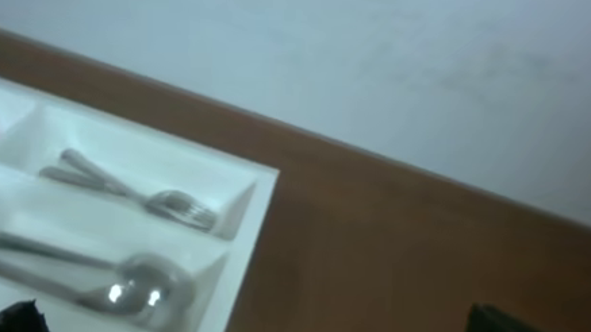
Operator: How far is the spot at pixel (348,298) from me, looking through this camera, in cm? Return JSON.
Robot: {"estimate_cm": 42.9}
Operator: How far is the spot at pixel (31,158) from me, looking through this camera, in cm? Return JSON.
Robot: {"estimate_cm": 43.3}
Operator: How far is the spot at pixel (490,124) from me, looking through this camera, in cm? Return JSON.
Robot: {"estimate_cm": 59.8}
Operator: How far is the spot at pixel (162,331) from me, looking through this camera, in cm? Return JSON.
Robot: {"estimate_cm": 34.3}
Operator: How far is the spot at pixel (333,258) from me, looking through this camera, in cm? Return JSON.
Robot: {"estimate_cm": 46.5}
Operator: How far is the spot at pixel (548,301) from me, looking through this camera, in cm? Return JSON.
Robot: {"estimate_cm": 51.0}
